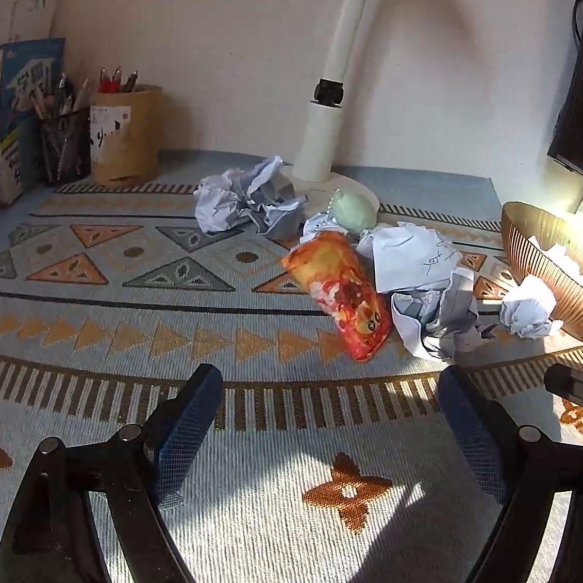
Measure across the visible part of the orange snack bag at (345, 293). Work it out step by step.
Real size ≈ 7.9 cm
Edges: (307, 242), (382, 342)
Size in the image = sqrt((382 - 307)^2 + (342 - 242)^2) = 125 px
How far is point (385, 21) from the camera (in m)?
0.32
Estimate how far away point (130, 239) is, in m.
0.24
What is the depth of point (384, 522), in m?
0.12
